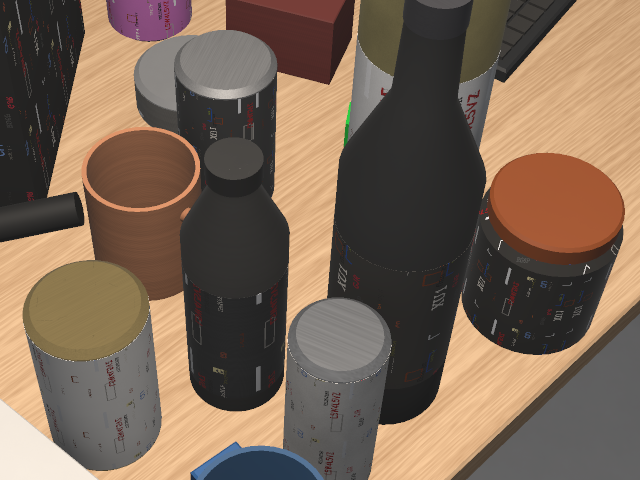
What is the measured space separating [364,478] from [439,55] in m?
0.269

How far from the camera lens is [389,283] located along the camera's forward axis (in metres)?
0.601

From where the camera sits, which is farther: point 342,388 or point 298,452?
point 298,452

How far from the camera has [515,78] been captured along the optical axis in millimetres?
920

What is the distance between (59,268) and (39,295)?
0.79 inches

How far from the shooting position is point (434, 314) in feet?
2.062

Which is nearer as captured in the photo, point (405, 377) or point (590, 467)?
point (405, 377)

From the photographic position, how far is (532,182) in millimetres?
698

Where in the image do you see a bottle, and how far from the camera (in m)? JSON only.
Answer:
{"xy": [412, 205], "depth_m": 0.560}

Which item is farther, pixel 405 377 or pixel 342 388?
pixel 405 377

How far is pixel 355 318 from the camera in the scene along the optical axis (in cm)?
59.1

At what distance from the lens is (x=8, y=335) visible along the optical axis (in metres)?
0.736

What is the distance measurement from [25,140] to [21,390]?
0.160 m

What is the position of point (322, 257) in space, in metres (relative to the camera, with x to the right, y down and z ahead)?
(0.002, 0.012, 0.790)

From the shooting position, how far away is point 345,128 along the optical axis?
2.774 feet

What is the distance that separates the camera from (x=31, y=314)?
0.598 meters

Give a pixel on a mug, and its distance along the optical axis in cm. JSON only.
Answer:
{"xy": [141, 182], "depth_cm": 77.4}

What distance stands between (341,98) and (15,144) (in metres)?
0.268

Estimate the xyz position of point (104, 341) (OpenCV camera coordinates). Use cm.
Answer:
(-11.0, 5.2, 58.9)
